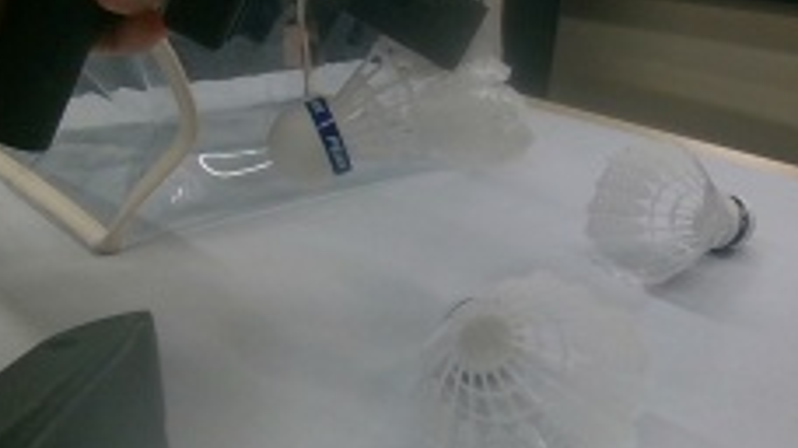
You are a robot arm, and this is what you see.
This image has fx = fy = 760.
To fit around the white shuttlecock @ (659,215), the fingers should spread 5.7 centimetres.
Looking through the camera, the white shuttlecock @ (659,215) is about 33.8 centimetres away.
